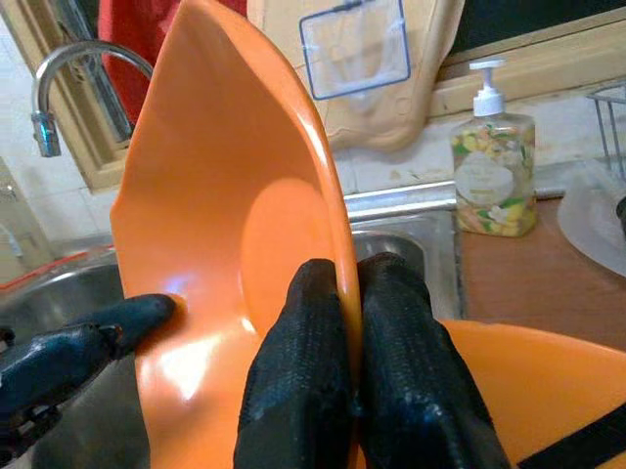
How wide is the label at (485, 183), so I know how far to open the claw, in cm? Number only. 5.7
